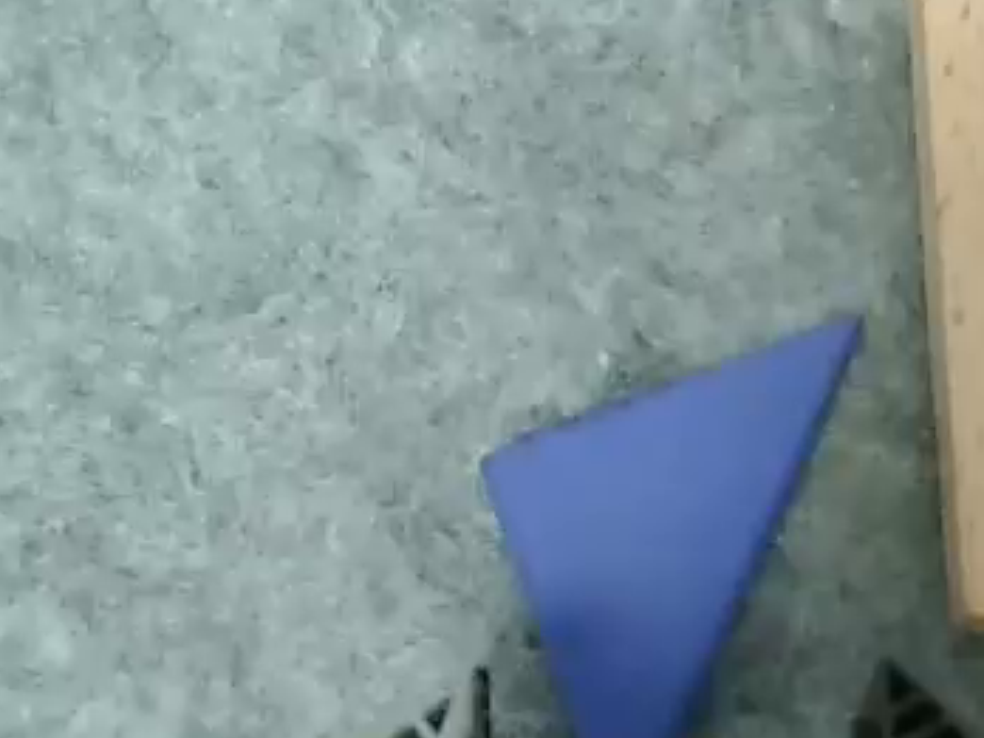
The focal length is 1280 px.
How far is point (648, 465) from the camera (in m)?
0.13
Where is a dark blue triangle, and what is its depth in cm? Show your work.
Pixel: (657, 535)
Endpoints: (483, 461), (754, 583)
Apparent span = √((754 - 483)² + (583 - 461)²) = 297 px
Physical span ≈ 2.9 cm
Depth = focal length × physical span / apparent span = 1280 × 2.9 / 297 = 12.5 cm
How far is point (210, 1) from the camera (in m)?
0.14
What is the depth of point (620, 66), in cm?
13.8
